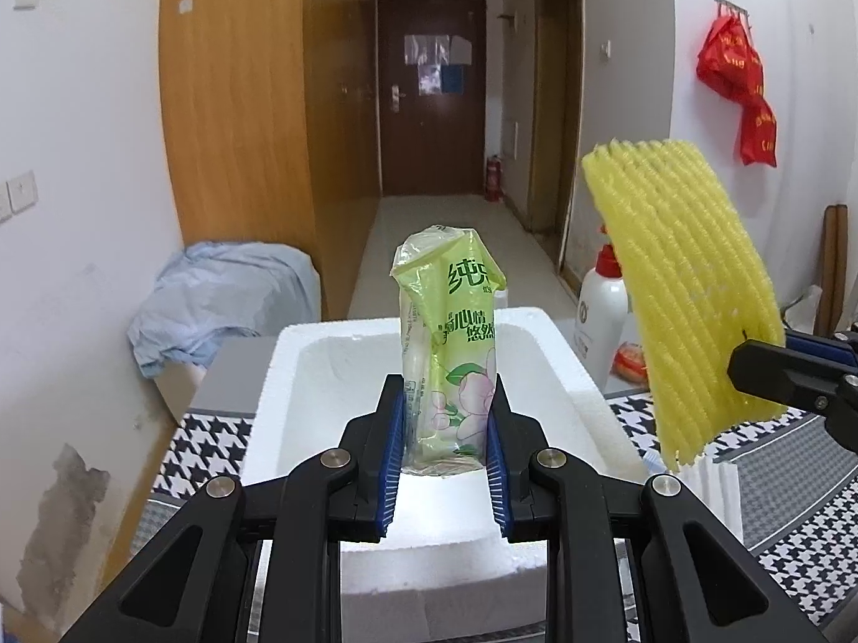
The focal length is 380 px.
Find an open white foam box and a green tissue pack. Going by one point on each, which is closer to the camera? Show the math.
Open white foam box: at (290, 382), depth ≈ 19.6 cm
Green tissue pack: at (448, 344), depth ≈ 10.9 cm
Compare the depths: 10.9 < 19.6
Answer: green tissue pack
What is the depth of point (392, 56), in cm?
317.0
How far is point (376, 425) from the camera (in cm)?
9.5
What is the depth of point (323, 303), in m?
1.452
